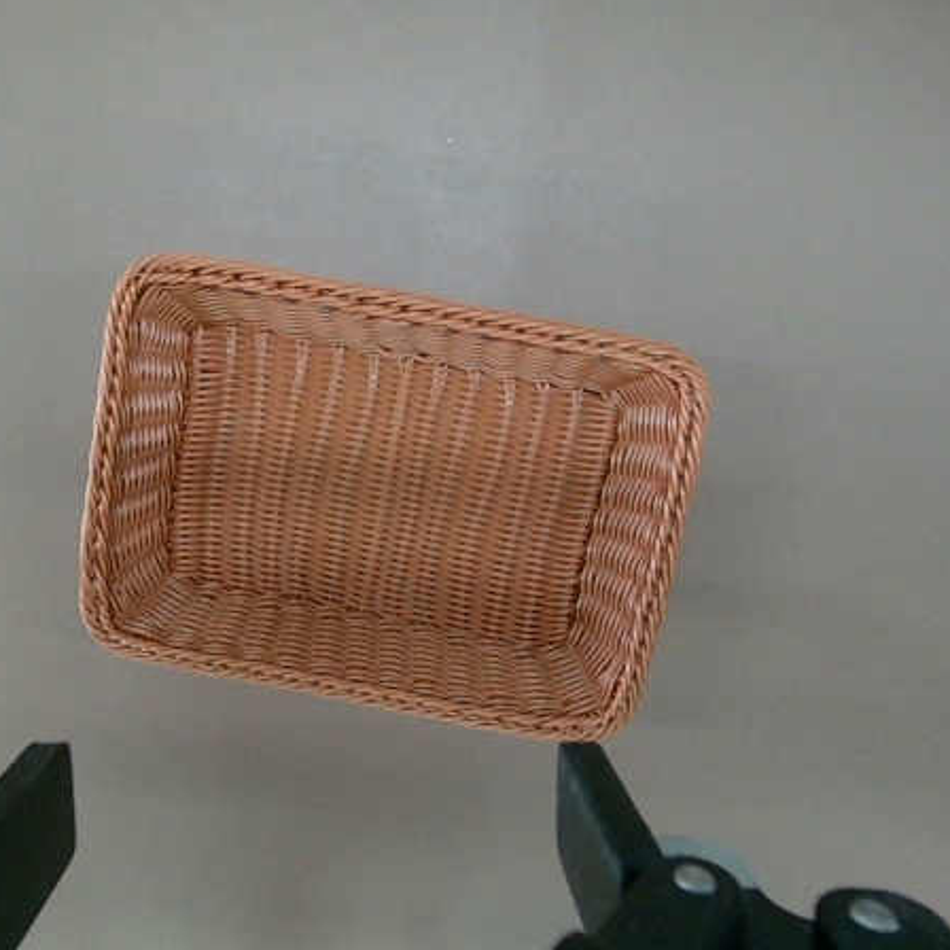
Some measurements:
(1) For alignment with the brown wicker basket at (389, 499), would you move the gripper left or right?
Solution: Right
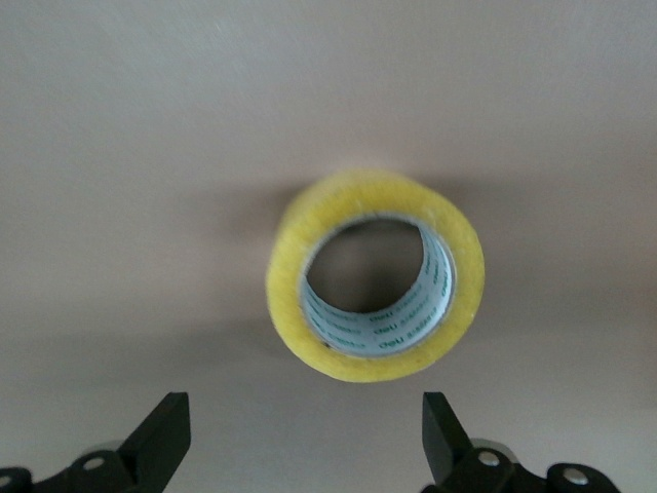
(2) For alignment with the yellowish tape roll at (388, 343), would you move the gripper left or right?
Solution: Right
